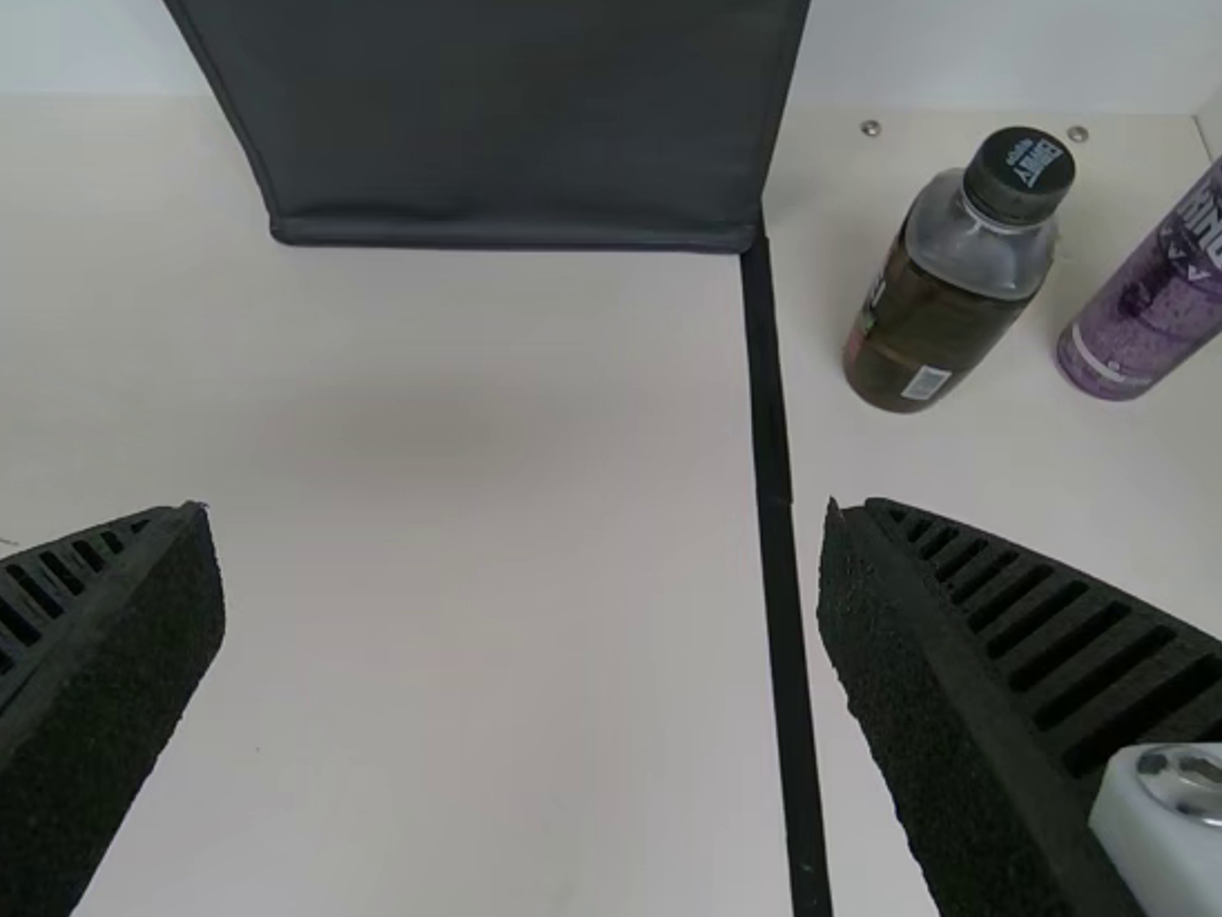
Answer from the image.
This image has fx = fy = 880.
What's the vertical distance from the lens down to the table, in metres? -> about 0.433 m
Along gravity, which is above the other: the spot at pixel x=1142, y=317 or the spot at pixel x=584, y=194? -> the spot at pixel x=1142, y=317
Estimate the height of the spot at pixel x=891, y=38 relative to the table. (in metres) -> about 0.051 m
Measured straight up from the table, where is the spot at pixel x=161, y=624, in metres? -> about 0.337 m
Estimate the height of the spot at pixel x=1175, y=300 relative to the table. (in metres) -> about 0.091 m
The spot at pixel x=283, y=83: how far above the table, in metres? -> about 0.119 m
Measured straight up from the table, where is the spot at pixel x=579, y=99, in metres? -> about 0.111 m
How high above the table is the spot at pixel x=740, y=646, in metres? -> about 0.000 m
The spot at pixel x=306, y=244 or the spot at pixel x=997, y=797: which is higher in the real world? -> the spot at pixel x=997, y=797
